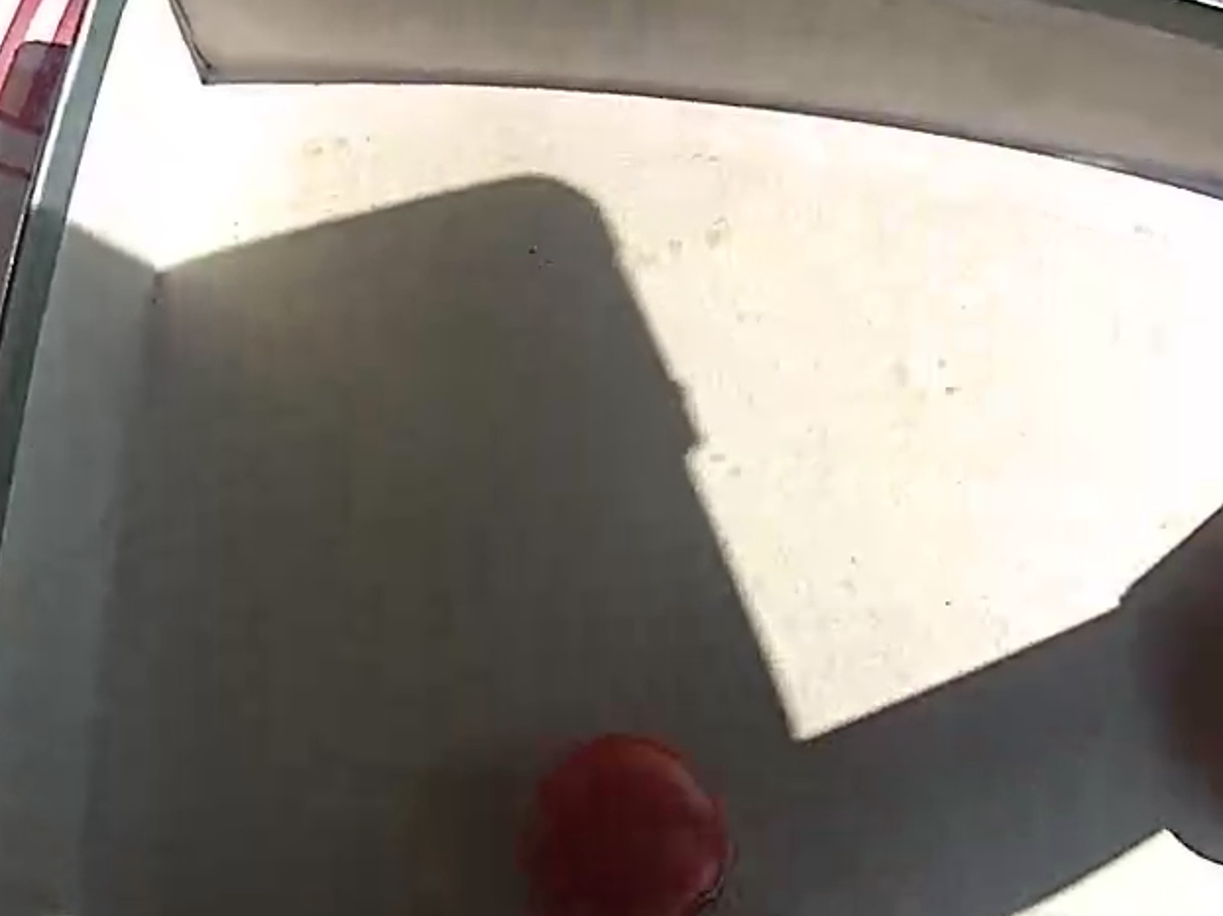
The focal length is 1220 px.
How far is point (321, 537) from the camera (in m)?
0.15
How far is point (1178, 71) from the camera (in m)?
0.13
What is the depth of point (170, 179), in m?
0.15
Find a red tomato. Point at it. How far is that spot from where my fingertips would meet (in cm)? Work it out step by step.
Where the fingertips would meet: pixel (575, 912), depth ~ 13.1 cm
Red tomato: pixel (630, 836), depth ~ 12.3 cm
Ahead = object depth - fingertip depth = 12.3 - 13.1 = -0.8 cm
Right of the fingertips ~ 0.6 cm
Down from the fingertips ~ -1.0 cm
Total distance = sqrt(ahead**2 + right**2 + down**2) = sqrt((-0.8)**2 + 0.6**2 + (-1.0)**2) = 1.4 cm
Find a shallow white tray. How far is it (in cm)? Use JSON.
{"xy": [883, 12], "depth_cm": 13.2}
